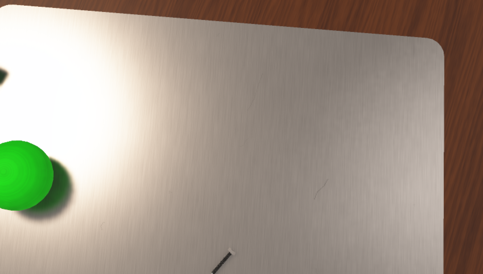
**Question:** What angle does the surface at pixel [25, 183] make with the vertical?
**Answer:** 53 degrees.

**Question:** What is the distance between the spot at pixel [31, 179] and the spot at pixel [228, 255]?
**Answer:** 6.7 in.

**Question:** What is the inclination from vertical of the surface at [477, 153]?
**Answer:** 90 degrees.

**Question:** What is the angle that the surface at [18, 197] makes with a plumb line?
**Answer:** 41 degrees.

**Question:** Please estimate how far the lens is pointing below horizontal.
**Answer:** 80 degrees.

